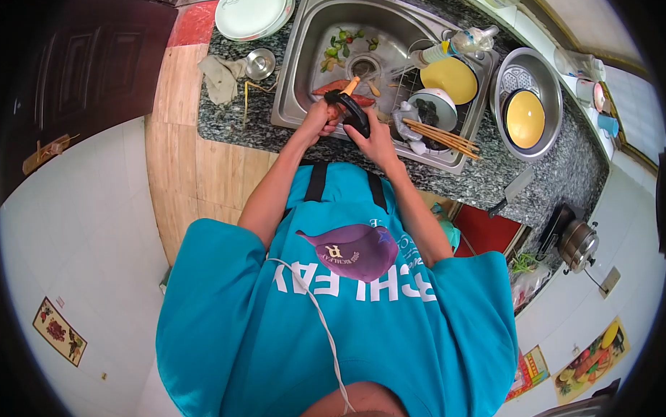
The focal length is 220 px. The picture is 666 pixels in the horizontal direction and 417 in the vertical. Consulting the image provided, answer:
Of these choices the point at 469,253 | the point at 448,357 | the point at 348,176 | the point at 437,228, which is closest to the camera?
the point at 448,357

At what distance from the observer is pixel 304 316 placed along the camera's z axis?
21.0 cm

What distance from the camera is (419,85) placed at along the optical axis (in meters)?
0.54

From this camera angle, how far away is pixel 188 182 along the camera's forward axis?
140.5 centimetres

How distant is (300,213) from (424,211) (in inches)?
9.38

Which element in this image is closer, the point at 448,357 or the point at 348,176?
the point at 448,357

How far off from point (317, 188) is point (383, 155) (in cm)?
15.3

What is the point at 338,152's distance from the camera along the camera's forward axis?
0.58 meters

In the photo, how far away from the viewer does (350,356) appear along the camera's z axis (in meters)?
0.16

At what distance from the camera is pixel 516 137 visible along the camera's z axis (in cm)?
42.4

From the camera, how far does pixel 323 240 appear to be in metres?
0.31

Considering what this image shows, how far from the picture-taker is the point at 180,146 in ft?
4.10

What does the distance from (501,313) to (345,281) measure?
0.762 feet

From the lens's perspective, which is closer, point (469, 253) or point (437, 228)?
point (437, 228)

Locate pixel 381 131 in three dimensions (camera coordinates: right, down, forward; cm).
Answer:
(10.1, -16.1, 43.8)

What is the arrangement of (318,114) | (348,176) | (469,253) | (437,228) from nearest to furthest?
(437,228) < (318,114) < (348,176) < (469,253)

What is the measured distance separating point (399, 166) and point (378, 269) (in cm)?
25.6

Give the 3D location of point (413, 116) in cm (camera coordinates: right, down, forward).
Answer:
(21.9, -25.0, 53.5)

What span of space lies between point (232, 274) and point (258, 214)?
153 mm

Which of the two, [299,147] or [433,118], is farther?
[433,118]

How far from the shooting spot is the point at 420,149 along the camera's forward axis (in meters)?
0.57

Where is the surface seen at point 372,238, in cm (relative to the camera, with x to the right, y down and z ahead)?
(5.5, 4.1, 30.0)

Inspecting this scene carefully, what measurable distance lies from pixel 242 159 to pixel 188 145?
0.44 m
